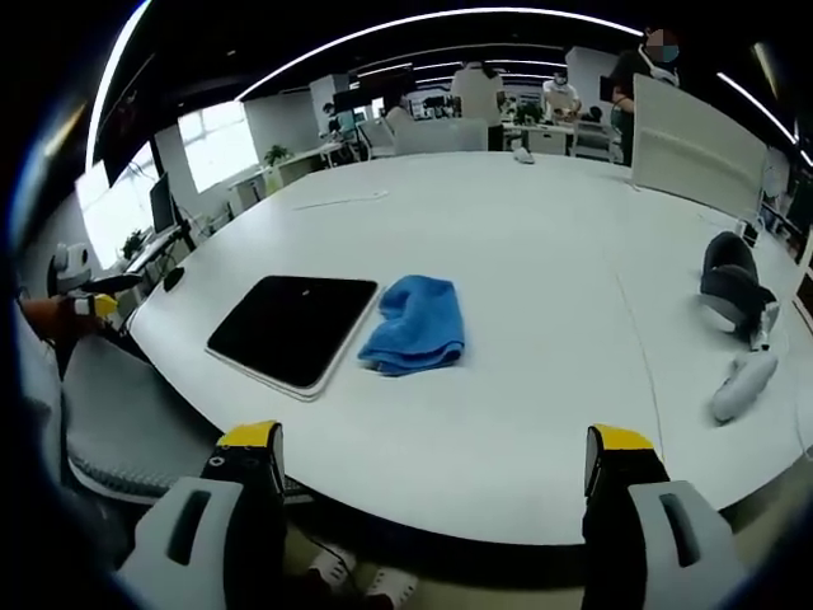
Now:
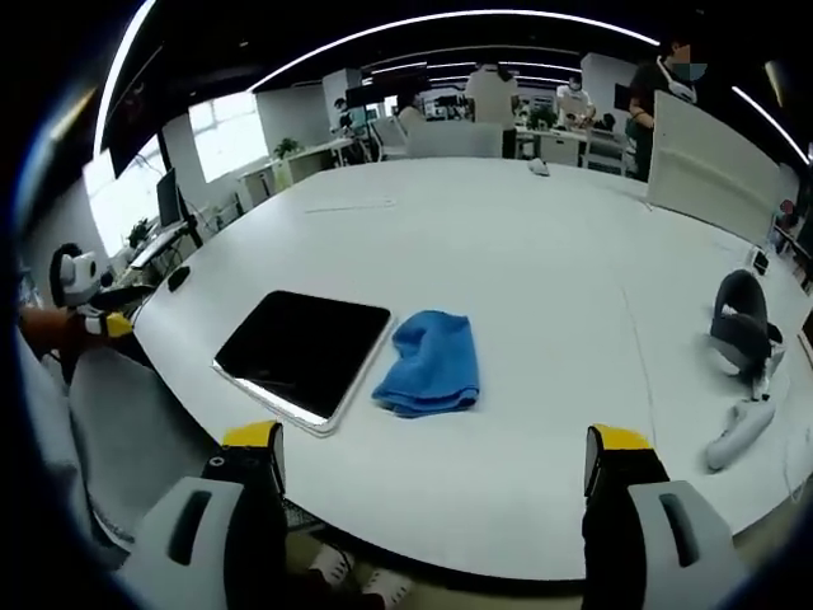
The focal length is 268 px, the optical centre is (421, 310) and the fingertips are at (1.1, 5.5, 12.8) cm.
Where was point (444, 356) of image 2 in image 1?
[429, 316]
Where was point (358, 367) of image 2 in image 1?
[345, 335]
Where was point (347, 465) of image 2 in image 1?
[333, 428]
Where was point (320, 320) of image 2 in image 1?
[310, 297]
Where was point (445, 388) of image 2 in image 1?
[430, 344]
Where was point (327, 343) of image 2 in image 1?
[315, 316]
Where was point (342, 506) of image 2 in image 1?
[327, 470]
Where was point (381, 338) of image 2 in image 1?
[368, 307]
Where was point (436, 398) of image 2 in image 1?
[421, 354]
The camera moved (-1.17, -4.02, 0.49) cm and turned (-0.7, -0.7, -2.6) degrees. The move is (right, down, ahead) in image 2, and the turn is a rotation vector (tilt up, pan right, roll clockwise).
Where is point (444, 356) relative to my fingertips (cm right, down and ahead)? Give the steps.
In image 1: (429, 316)
Lens distortion: small
Corrected for the turn = (429, 316) rotated by (0.7, 0.7, 2.6) degrees = (432, 313)
Shift in y = 313 - 356 = -43 px
Pixels from centre = 313 - 310 = 3 px
Depth = (focal length · move down - pixels from centre · move ahead) / shift = (268 · (-4.02) - 3 · 0.49) / (-43) = (-1077.36 - 1.47) / (-43) = -1078.83 / (-43) = 25.1 cm
Right of the camera = (x - centre x) · depth / focal length = (444 - 421) · 25.1 / 268 = 2.2 cm
Down from the camera = (y - centre y) · depth / focal length = (356 - 310) · 25.1 / 268 = 4.3 cm
From the fingertips = (right, down, depth) - fingertips = (2.2, 4.3, 25.1) - (1.1, 5.5, 12.8) = (1.1, -1.2, 12.3) cm
Is that point where the fingertips would close? no
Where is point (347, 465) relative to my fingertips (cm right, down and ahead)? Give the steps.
In image 1: (333, 428)
Lens distortion: too large to triangulate
Depth ≈ 19.3 cm
Right of the camera ≈ -6.2 cm
Down from the camera ≈ 13.1 cm
From the fingertips = (right, down, depth) - fingertips = (-6.2, 13.1, 19.3) - (1.1, 5.5, 12.8) = (-7.3, 7.6, 6.5) cm
Is that point where the fingertips would close? no
